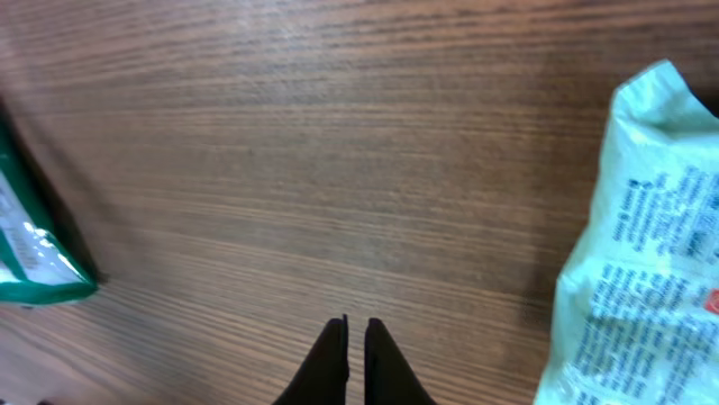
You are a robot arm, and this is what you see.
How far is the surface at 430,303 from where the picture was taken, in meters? That's 0.142 meters.
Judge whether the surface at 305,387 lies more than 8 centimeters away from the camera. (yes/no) No.
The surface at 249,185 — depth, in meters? About 0.156 meters.
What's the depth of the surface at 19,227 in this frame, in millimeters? The camera is 232 millimeters from the surface at 19,227.
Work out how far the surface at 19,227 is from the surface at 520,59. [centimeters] Roughly 29.8 centimeters in a straight line.
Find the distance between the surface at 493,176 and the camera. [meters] 0.113 meters, roughly.
